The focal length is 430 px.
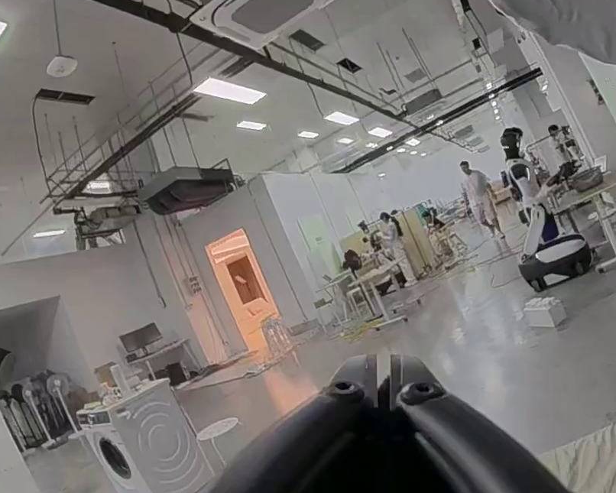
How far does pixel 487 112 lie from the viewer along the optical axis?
21.890 ft

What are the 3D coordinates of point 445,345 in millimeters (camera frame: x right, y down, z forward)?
(1253, 951, 3870)

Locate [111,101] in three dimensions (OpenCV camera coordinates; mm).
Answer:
(-3564, -2407, 6986)

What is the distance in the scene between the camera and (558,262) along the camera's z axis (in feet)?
11.617

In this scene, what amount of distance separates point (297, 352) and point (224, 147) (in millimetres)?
4183

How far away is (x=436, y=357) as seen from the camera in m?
3.670

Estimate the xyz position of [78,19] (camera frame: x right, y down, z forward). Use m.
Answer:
(-3.198, -2.814, 4.780)

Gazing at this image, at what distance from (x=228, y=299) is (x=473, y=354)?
539.9 centimetres

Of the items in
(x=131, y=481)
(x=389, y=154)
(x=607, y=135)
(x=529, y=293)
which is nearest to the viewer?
(x=131, y=481)

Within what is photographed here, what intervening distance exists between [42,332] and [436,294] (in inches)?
265.38

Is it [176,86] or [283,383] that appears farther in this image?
[176,86]

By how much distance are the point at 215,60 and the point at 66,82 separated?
2.709m

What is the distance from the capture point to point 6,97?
5.599 meters

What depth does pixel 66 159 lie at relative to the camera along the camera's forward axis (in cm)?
763.4

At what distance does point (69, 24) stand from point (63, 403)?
5.825 m

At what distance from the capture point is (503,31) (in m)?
6.170

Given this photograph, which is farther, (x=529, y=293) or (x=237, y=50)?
(x=237, y=50)

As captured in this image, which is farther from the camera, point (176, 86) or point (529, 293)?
point (176, 86)

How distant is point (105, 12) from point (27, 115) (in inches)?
104.60

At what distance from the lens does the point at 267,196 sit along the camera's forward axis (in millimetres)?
7555

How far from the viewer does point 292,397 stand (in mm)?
4598

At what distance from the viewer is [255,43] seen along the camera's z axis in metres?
3.726

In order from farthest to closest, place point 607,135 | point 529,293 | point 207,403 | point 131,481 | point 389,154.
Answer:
point 389,154
point 207,403
point 607,135
point 529,293
point 131,481
